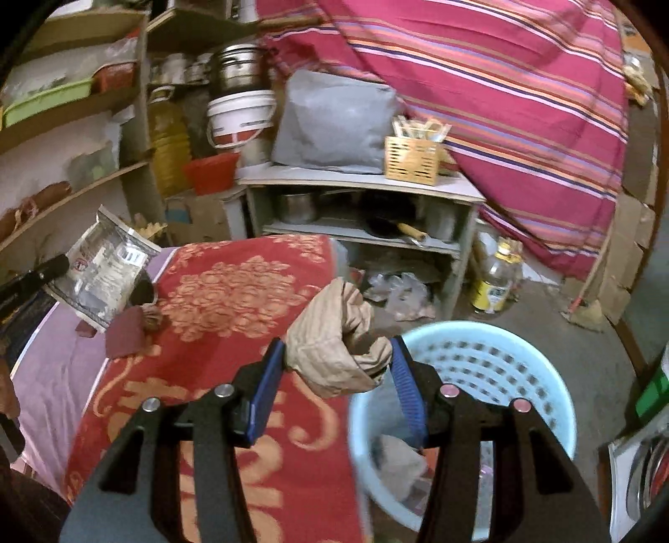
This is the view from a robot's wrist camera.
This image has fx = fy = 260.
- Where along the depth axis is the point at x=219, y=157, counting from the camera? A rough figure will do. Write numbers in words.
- seven hundred ninety-three millimetres
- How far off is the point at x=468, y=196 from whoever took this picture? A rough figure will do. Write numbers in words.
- six hundred twenty-five millimetres
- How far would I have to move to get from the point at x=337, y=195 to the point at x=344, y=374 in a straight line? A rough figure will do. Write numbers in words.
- one thousand nineteen millimetres
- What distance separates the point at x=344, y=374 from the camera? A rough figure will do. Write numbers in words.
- one hundred six millimetres
